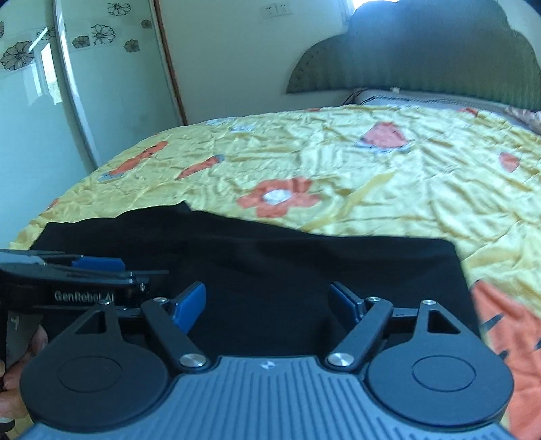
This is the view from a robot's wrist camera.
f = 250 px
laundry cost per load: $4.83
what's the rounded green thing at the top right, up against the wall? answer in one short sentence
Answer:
it's a padded headboard.
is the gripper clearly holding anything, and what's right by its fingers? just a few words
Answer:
nothing clearly held, dark cloth nearby
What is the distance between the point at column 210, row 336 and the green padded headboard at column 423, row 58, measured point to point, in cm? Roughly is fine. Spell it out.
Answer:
One hundred fifty-seven centimetres.
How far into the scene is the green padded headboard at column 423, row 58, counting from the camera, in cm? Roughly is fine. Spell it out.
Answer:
Ninety-seven centimetres.
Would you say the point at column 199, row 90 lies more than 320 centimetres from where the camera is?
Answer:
No.
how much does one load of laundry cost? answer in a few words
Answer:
$4.83 per load
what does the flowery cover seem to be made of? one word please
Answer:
fabric
